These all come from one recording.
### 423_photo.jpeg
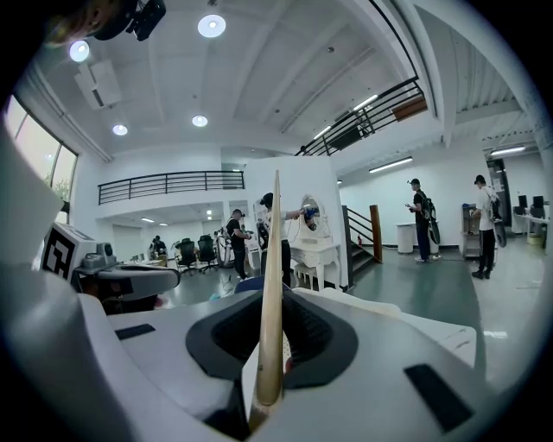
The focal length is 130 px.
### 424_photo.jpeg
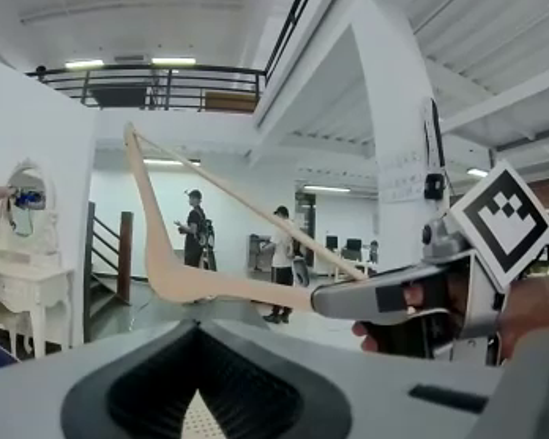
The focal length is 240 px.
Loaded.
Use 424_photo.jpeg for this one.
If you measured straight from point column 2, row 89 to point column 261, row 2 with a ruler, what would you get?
About 4.47 meters.
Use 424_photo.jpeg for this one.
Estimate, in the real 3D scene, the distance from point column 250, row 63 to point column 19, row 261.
About 5.96 meters.
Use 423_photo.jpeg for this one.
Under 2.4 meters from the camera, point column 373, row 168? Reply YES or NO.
NO.
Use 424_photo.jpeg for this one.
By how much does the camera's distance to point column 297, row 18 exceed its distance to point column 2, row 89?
About 1.39 meters.
